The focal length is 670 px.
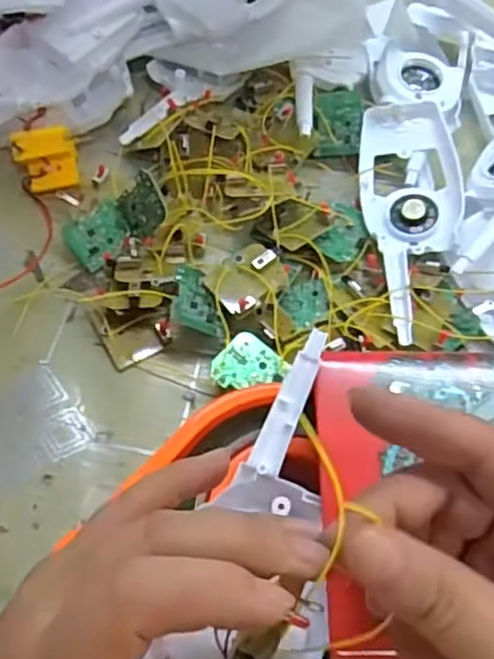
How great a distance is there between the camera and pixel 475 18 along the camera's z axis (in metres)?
0.447

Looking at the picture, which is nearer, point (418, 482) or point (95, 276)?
point (418, 482)

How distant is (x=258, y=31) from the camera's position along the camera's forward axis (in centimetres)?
44.1

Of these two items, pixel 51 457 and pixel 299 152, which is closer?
pixel 51 457

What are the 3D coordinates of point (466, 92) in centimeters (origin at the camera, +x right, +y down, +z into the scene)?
(15.3, -16.5, 46.1)

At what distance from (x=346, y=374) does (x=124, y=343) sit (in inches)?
5.84

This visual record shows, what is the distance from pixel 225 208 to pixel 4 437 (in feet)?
0.589

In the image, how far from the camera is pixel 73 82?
426mm

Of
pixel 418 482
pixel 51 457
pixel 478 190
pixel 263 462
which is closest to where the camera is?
pixel 418 482

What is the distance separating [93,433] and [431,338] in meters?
0.187

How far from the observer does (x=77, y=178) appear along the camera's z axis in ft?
1.406

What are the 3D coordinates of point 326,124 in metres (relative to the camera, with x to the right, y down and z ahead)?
(0.053, -0.136, 0.440)

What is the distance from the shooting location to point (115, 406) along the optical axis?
0.366 m

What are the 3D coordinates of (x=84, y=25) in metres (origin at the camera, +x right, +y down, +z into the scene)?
(-0.104, -0.195, 0.420)

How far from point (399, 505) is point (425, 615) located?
3.1 centimetres

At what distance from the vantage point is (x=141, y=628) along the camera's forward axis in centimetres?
16.0

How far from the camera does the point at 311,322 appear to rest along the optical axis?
15.03 inches

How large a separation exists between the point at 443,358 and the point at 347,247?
136 millimetres

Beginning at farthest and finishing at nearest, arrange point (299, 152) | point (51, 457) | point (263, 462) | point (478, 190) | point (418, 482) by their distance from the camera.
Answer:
1. point (299, 152)
2. point (478, 190)
3. point (51, 457)
4. point (263, 462)
5. point (418, 482)

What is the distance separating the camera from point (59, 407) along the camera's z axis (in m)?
0.363

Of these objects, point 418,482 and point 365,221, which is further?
point 365,221

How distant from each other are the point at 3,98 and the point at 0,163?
0.045 meters

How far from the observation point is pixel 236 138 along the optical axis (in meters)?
0.431
